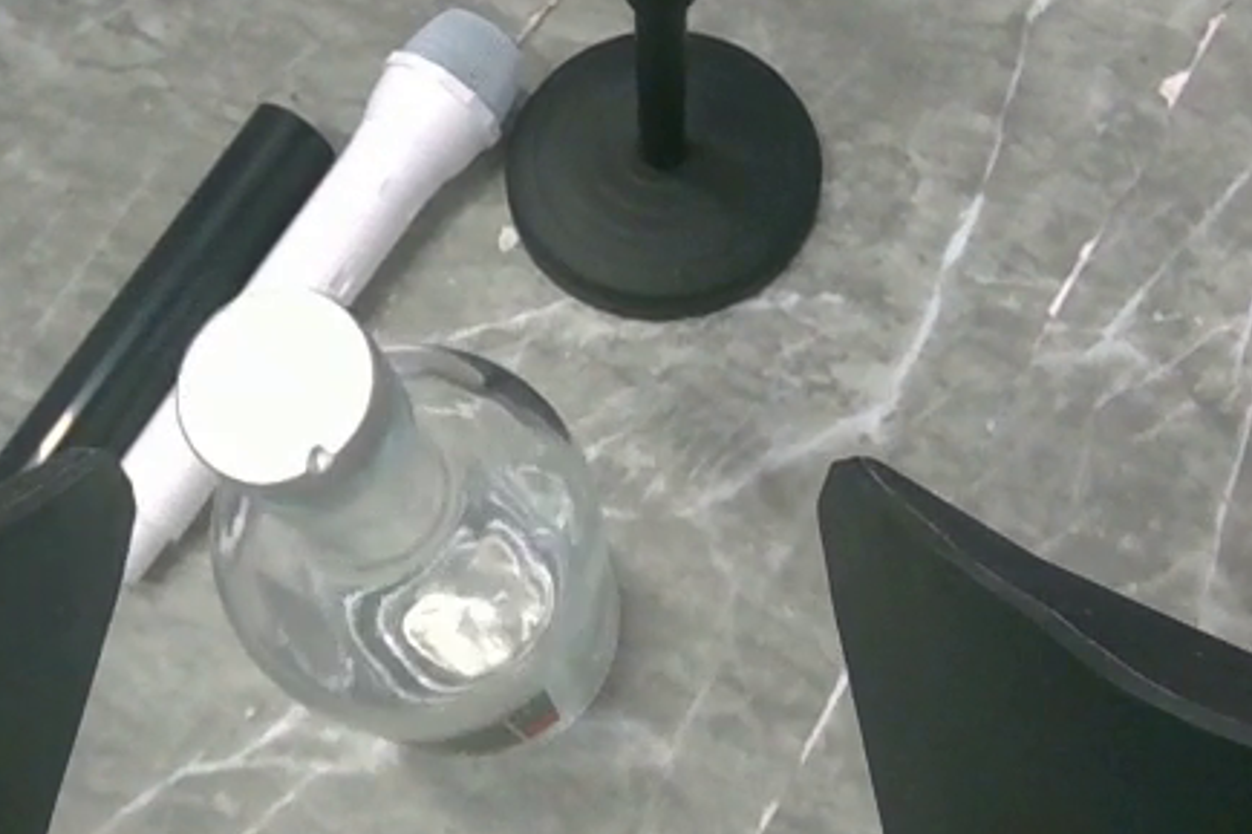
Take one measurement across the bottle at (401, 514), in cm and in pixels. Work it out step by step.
True size ≈ 9.2 cm
Endpoints: (214, 559), (588, 470)
Size in the image = √((588 − 214)² + (559 − 470)²) = 384 px
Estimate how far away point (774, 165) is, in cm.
45.1
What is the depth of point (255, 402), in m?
0.196
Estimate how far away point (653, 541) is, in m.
0.421
